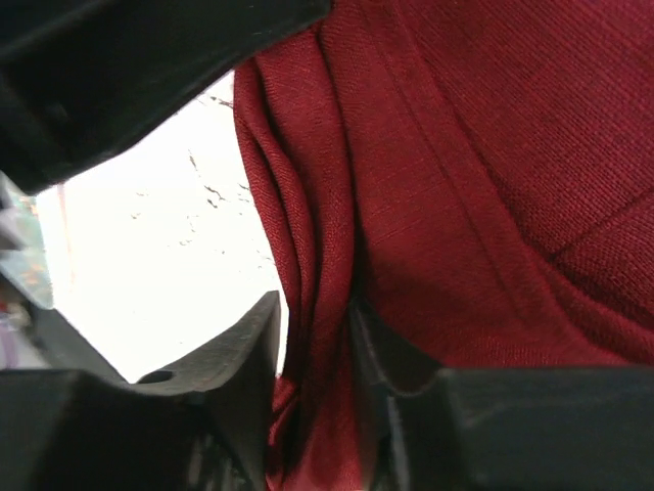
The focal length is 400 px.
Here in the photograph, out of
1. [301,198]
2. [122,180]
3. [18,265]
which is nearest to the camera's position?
[301,198]

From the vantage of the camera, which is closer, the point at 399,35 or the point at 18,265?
the point at 399,35

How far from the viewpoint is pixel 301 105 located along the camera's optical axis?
12.2 centimetres

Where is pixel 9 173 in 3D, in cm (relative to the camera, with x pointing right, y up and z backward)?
(-5.5, 1.3, -6.8)

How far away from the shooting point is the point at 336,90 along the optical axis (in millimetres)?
120

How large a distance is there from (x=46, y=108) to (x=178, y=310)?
181mm

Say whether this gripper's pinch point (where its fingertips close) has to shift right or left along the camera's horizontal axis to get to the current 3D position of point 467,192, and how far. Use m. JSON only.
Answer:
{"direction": "right", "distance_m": 0.044}

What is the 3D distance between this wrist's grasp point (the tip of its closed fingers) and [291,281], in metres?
0.014

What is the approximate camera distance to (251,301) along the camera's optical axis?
0.196 m

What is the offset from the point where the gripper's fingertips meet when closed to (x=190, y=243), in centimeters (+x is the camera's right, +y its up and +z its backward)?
(-6.6, 2.2, -5.7)

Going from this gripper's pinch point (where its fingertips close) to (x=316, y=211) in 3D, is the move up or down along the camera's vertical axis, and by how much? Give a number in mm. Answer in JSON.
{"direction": "up", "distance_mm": 32}

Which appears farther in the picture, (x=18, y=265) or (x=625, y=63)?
(x=18, y=265)

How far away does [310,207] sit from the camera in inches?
5.25

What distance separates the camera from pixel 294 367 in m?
0.146

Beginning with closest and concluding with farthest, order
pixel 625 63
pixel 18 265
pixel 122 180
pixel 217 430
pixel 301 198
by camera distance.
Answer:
pixel 217 430 → pixel 625 63 → pixel 301 198 → pixel 122 180 → pixel 18 265

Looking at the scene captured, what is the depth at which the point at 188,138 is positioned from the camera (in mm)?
175

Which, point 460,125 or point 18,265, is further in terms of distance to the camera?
point 18,265

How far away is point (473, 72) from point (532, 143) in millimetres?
24

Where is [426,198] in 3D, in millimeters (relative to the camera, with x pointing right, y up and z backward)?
(29, 14, -119)

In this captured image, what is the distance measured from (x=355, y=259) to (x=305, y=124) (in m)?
0.048

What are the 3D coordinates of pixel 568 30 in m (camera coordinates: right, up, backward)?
(0.053, 0.048, -0.088)

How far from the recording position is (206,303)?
22.0 centimetres

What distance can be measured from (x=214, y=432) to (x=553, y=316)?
92mm

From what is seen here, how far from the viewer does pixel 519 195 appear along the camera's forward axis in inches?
4.18

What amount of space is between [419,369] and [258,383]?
3.8 cm

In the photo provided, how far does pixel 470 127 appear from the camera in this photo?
0.352ft
